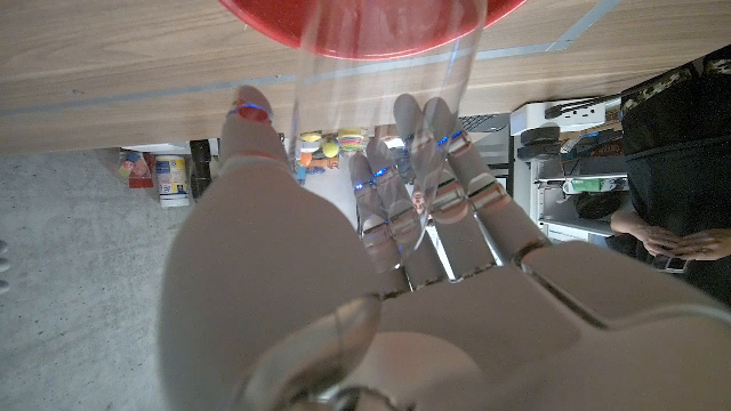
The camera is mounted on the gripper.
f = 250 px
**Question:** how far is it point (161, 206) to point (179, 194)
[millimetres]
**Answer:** about 89 mm

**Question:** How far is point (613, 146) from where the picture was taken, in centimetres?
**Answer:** about 163.3 cm

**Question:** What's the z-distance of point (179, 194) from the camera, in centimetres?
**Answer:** about 114.6 cm

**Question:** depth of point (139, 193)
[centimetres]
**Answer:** about 107.0 cm

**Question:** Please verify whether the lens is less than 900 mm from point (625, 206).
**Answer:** no

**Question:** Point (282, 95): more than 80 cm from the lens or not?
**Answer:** no

